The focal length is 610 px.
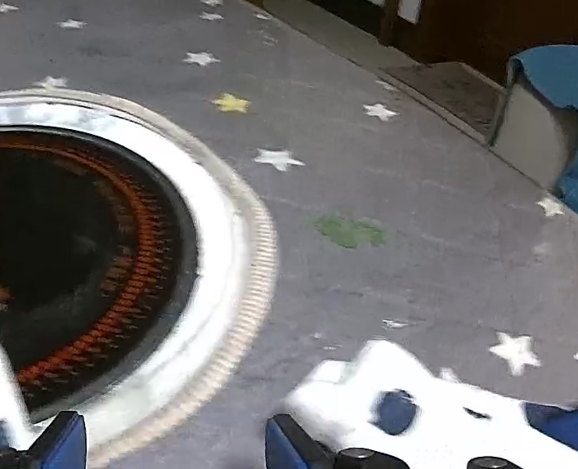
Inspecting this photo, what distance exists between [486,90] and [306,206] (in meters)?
2.234

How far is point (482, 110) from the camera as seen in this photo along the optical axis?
2.162m

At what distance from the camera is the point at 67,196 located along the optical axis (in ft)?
1.015

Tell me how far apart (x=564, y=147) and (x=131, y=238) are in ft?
3.348

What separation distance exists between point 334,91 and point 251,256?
8.29 inches

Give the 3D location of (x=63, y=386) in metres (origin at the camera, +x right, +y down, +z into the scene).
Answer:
(-0.084, 0.058, 0.214)

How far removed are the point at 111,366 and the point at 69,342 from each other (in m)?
0.023

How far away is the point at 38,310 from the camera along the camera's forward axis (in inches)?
9.55

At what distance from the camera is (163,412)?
21.2 centimetres

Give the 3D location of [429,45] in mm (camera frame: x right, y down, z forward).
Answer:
(614, -795, 2450)

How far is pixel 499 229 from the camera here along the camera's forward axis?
34.3 centimetres

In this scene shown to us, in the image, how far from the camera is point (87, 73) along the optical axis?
0.426m

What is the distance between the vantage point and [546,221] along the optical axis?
360 millimetres

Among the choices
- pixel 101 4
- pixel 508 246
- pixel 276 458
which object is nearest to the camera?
pixel 276 458

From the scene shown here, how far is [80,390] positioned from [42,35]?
384mm

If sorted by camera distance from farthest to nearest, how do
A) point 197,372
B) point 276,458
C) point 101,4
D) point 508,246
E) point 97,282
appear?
point 101,4, point 508,246, point 97,282, point 197,372, point 276,458

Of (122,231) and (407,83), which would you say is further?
(407,83)

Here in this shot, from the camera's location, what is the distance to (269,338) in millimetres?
248

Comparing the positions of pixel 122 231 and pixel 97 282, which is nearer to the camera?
pixel 97 282

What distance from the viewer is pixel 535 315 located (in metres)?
0.287

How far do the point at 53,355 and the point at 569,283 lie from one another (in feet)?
0.875

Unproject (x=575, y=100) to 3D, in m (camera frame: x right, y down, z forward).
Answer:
(0.555, -0.258, 1.052)
